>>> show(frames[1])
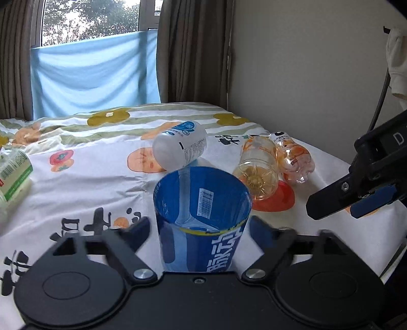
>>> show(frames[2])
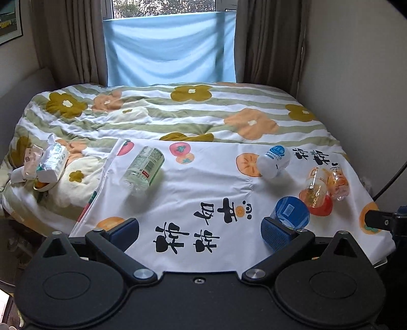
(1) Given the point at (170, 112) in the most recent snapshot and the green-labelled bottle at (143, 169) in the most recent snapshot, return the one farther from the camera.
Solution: point at (170, 112) in the most recent snapshot
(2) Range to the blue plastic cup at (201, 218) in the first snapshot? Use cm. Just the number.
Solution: 17.0
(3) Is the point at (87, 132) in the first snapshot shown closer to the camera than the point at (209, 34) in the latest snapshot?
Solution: yes
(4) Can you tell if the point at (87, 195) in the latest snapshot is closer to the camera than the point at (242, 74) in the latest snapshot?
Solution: yes
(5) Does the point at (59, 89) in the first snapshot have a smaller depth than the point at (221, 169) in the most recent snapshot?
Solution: no
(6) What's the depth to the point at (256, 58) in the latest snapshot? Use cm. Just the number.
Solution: 127.2
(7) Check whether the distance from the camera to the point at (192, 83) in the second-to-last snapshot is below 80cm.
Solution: no
